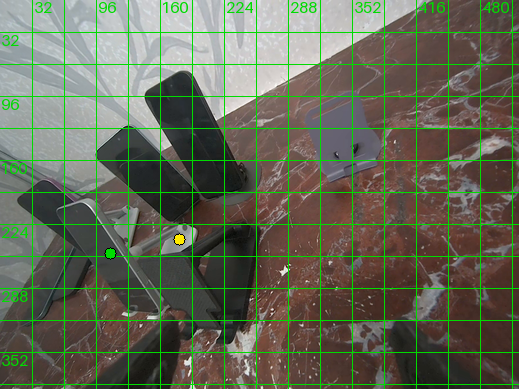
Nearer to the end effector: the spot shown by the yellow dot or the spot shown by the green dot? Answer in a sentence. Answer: Checking the spot shown by the green dot against the spot shown by the yellow dot, the one nearer my gripper is the spot shown by the green dot.
